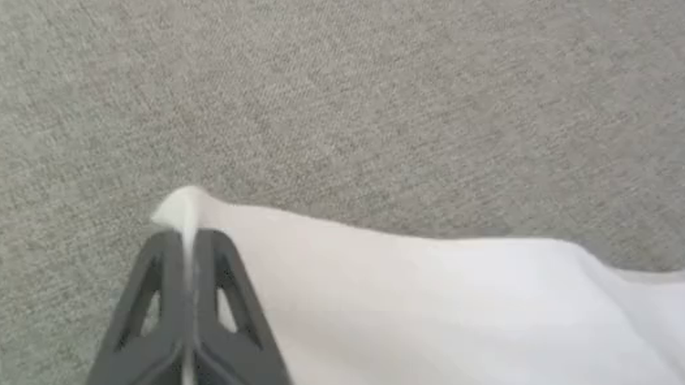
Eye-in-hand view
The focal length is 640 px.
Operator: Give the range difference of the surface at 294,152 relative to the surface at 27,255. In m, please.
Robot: 0.027m
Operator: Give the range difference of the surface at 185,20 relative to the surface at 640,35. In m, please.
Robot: -0.040m
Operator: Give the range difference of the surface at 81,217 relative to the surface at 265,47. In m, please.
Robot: -0.033m
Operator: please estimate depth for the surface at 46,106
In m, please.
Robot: 0.142m
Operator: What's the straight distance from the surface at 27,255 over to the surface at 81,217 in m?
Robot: 0.014m
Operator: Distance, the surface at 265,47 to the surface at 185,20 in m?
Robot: 0.022m
